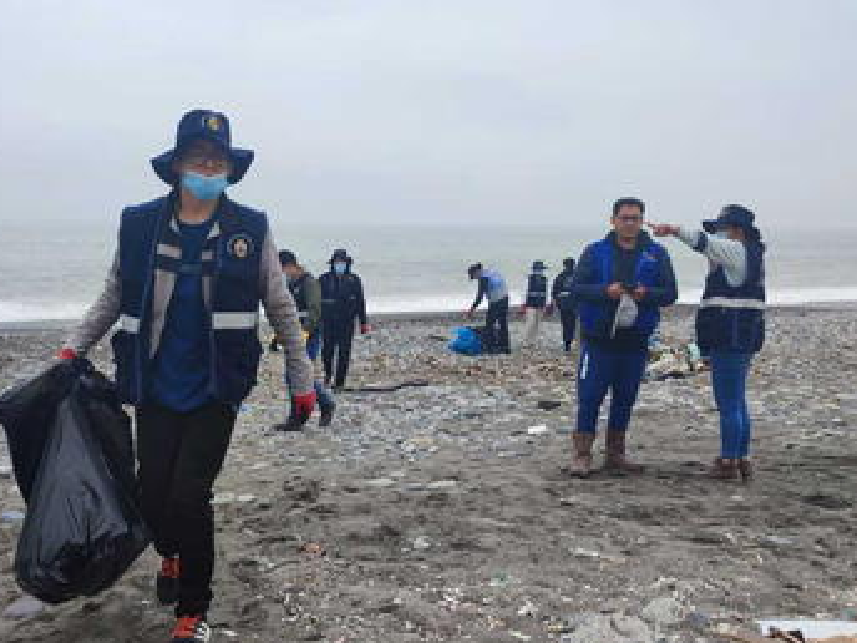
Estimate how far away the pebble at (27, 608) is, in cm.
414.1
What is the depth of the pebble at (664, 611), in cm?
379.1
